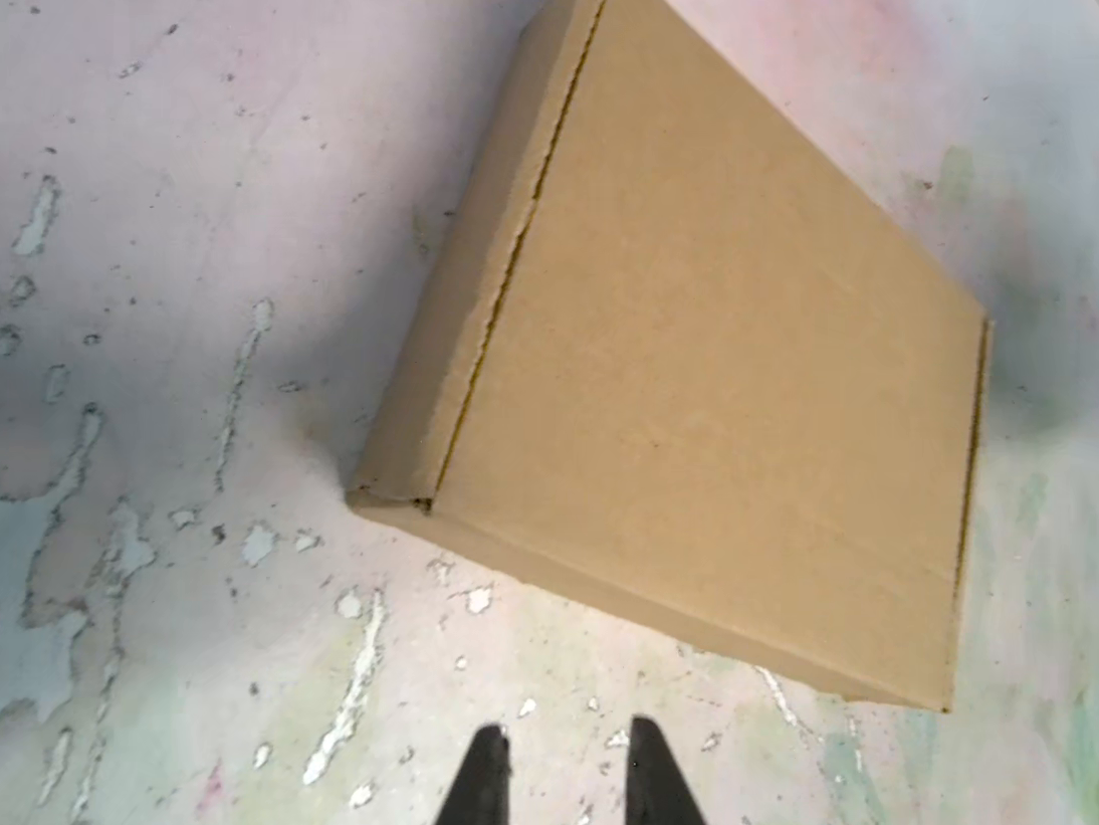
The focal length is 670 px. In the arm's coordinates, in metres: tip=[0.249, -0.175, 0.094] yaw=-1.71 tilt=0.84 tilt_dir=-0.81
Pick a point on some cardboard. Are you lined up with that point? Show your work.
Cardboard: at (678, 422)
Spot straight below the gripper: (351, 634)
Offset right in the picture ~ 0.066 m
Offset up in the picture ~ 0.047 m
Picture right, in the arm's axes = (cos(yaw), sin(yaw)) = (cos(-1.71), sin(-1.71)) = (-0.139, -0.990)
Picture up, in the arm's axes = (-sin(yaw), cos(yaw)) = (0.990, -0.139)
Move = offset right * picture right + offset up * picture up = 0.066 * (-0.139, -0.990) + 0.047 * (0.990, -0.139) = (0.037, -0.072) m
Goal = tip + move = (0.249, -0.175) + (0.037, -0.072) = (0.286, -0.247) m
Distance to move = sqrt(0.037**2 + (-0.072)**2) = 0.081 m
Lined up (within 0.02 m)? 0.081 >= 0.02, so no
